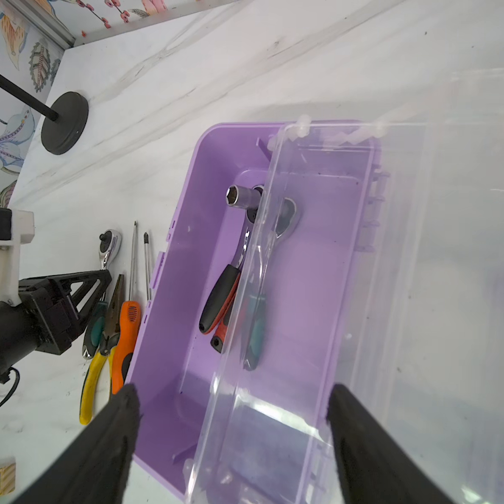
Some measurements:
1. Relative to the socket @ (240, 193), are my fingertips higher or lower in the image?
Lower.
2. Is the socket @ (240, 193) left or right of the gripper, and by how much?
Right by 0.012 meters.
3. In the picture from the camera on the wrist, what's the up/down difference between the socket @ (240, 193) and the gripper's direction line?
Up by 0.006 meters.
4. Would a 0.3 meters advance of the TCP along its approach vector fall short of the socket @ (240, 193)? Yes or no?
No.
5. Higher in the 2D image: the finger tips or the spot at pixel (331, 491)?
The finger tips.
